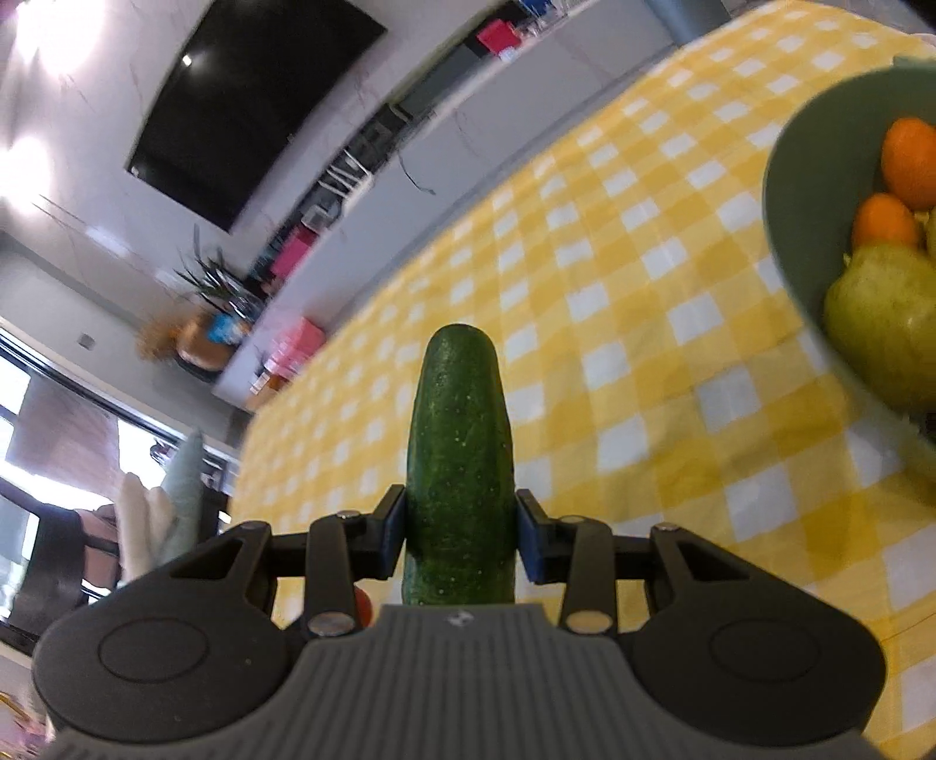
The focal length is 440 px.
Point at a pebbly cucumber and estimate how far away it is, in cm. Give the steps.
Location: (460, 458)
Edges: (407, 463), (513, 466)
Apparent span = √((513 - 407)² + (466 - 463)²) = 106 px
True span ≈ 3.1 cm
Distance from the camera = focal length · true span / apparent span = 440 · 3.1 / 106 = 12.9 cm
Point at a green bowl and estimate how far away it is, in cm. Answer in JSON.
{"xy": [797, 180], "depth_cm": 12.3}
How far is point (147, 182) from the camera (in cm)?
150.8
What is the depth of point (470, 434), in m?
0.123
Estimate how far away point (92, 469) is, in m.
2.109
